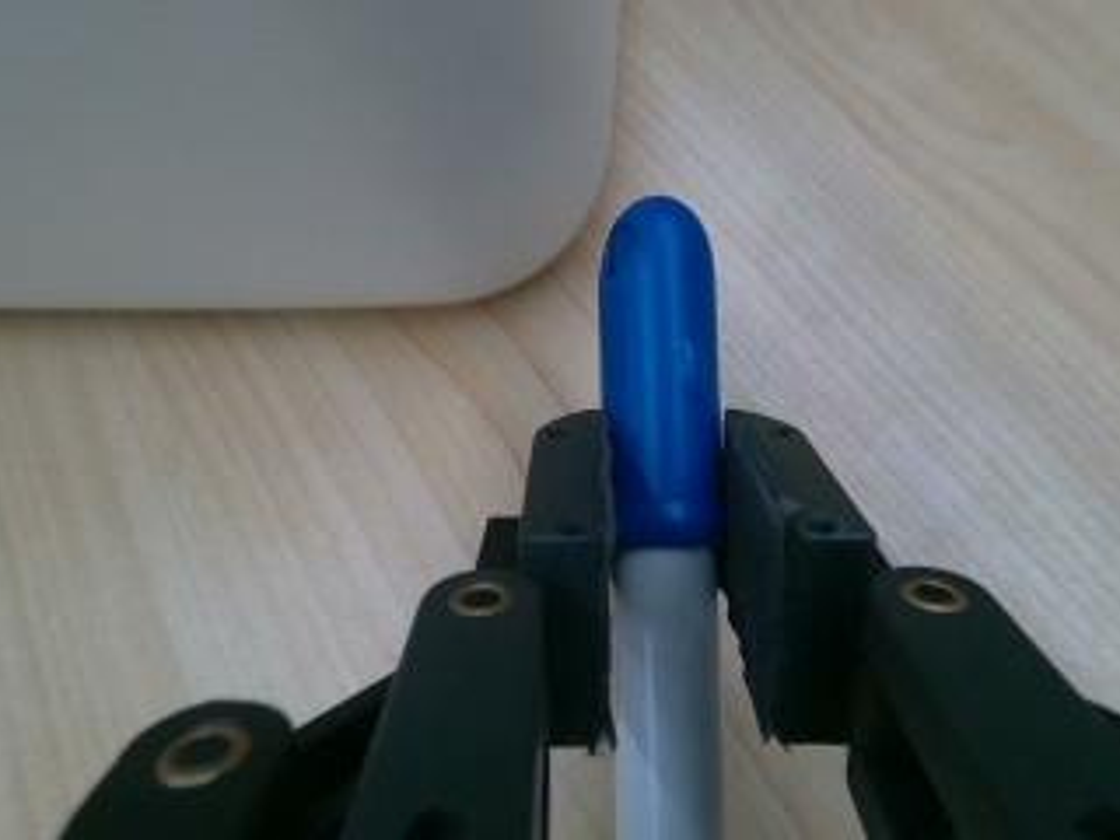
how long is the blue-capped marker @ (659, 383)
The overall length of the blue-capped marker @ (659, 383) works out to 4.7 centimetres.
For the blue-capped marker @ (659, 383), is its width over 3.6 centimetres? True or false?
false
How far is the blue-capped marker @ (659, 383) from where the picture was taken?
The estimated depth of the blue-capped marker @ (659, 383) from the camera is 9.7 centimetres.
